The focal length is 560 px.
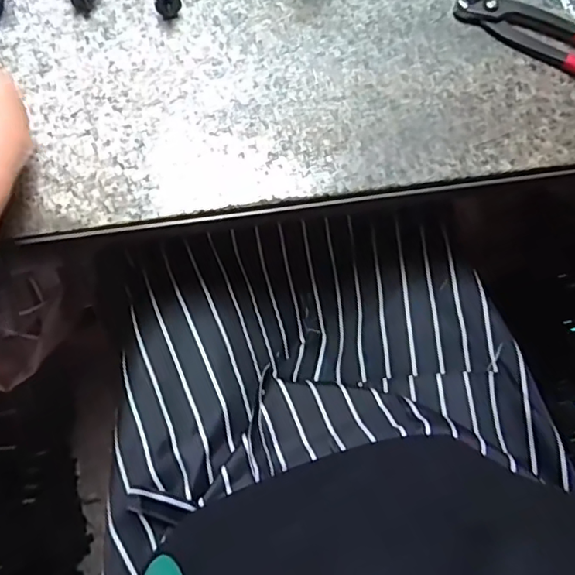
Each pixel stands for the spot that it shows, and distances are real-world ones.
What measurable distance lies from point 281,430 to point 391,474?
0.11 metres

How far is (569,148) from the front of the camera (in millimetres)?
414

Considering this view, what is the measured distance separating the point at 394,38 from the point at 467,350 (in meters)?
0.29

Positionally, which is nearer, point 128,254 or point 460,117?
point 460,117

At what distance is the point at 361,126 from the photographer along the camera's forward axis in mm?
404

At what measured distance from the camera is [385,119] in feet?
1.33

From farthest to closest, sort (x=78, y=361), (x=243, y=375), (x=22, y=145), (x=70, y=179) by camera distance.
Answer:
(x=78, y=361) → (x=243, y=375) → (x=70, y=179) → (x=22, y=145)

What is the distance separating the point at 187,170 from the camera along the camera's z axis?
390 millimetres

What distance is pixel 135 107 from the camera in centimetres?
39.4

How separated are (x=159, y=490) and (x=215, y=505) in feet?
0.22

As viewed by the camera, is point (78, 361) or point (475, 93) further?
point (78, 361)

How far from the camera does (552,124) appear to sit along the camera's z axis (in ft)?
1.35

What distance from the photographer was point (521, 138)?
41.0cm

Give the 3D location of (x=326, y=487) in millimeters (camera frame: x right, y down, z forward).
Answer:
(27, 138, 419)

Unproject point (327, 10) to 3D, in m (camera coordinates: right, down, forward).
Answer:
(0.032, -0.220, 0.415)

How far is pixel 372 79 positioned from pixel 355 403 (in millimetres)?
278

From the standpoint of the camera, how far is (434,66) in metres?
0.41

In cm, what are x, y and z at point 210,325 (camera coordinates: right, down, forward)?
(-7.1, 3.2, 51.8)

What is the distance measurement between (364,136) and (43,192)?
23.4 cm

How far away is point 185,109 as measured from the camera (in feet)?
1.30

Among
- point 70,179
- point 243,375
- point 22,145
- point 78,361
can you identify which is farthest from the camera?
point 78,361

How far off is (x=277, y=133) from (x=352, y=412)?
0.25 meters

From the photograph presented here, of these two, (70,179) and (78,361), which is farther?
(78,361)
